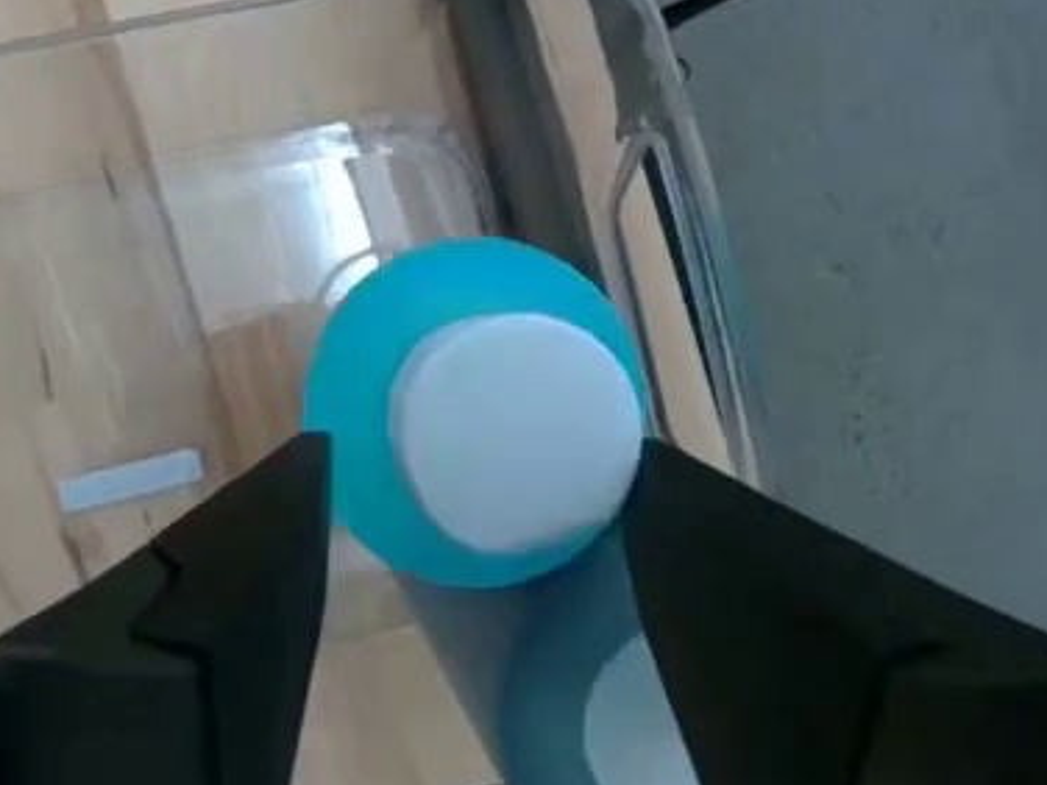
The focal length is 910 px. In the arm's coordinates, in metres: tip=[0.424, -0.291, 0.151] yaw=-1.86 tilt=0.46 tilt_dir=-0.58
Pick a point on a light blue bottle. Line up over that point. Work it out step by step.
Light blue bottle: at (477, 410)
Going straight down, the gripper lands at: (479, 473)
Offset right in the image ≈ -0.004 m
Offset up in the image ≈ 0.008 m
Image right, in the arm's axes = (cos(yaw), sin(yaw)) = (cos(-1.86), sin(-1.86)) = (-0.285, -0.958)
Image up, in the arm's axes = (-sin(yaw), cos(yaw)) = (0.958, -0.285)
Move = offset right × image right + offset up × image up = -0.004 × (-0.285, -0.958) + 0.008 × (0.958, -0.285) = (0.009, 0.002) m
Target = tip + move = (0.424, -0.291) + (0.009, 0.002) = (0.433, -0.289) m
Distance to move = √(0.009² + 0.002²) = 0.009 m
Already lined up (within 0.02 m)? 0.009 < 0.02, so yes
